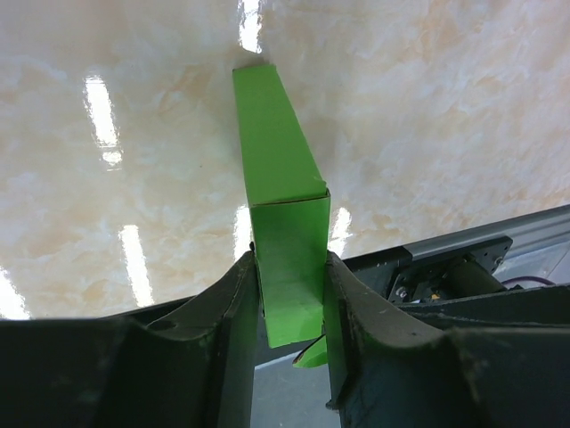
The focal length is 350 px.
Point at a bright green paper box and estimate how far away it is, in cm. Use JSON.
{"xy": [286, 187], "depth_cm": 10.8}
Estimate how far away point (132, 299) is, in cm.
27.1
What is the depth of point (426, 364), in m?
0.05
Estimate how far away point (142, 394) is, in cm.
4.6
